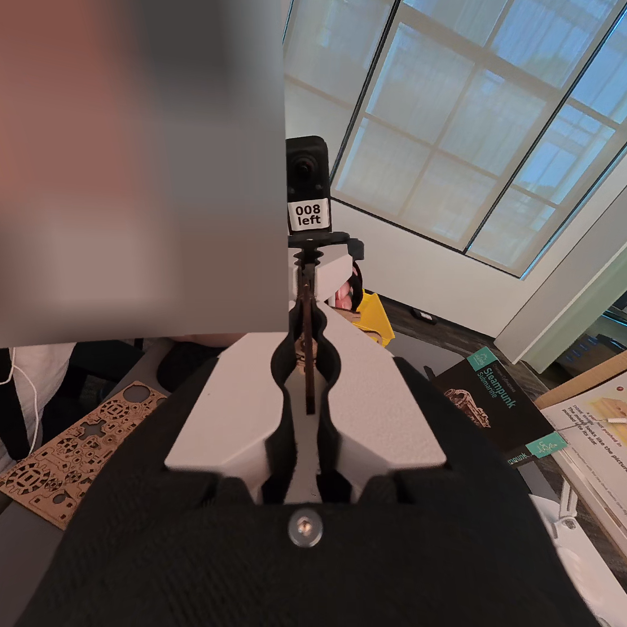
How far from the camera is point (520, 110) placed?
254.1 cm

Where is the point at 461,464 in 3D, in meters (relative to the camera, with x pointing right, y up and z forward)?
(0.033, -0.033, 0.063)

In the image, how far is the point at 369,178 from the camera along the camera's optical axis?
2785 millimetres

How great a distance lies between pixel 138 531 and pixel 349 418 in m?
0.05

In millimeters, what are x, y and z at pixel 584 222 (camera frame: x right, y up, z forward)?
(2594, 862, 2859)

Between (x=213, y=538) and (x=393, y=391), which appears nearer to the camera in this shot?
(x=213, y=538)

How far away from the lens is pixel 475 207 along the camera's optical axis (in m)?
2.88

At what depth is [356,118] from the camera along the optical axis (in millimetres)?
2572

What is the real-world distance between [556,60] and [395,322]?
7.852 ft

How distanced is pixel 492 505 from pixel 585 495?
0.44m

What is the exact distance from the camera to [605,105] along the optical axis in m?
2.51

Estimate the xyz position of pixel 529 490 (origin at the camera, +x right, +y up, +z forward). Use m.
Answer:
(0.379, -0.312, 0.503)

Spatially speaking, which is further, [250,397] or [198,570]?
[250,397]

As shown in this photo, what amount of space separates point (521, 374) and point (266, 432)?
3604 millimetres

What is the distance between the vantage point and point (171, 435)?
0.07 m

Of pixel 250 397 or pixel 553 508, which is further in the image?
pixel 553 508

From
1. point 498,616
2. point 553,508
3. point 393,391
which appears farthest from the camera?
point 553,508

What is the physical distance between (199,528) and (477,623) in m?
0.04

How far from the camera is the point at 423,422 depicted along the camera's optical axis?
0.07 m

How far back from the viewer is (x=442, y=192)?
2.84m

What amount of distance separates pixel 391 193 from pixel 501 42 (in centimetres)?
127.8

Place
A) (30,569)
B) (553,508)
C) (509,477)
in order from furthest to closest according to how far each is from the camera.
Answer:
1. (553,508)
2. (30,569)
3. (509,477)

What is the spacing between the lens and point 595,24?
229.7cm
